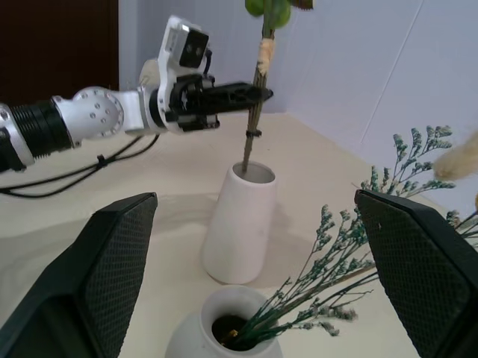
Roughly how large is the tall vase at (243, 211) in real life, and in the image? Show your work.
Real size ~ 14.6 cm
Endpoints: (226, 283), (256, 163)
Size in pixels = sqrt((256 - 226)**2 + (283 - 163)**2) = 124 px
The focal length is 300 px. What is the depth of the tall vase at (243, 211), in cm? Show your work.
Distance from the camera = focal length * real size / size in pixels = 300 * 14.6 / 124 = 35.3 cm
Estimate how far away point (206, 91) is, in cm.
31.0
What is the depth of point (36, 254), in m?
0.34
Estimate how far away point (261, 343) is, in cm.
17.1
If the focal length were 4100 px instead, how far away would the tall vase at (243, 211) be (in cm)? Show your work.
Distance from the camera = focal length * real size / size in pixels = 4100 * 14.6 / 124 = 482.7 cm
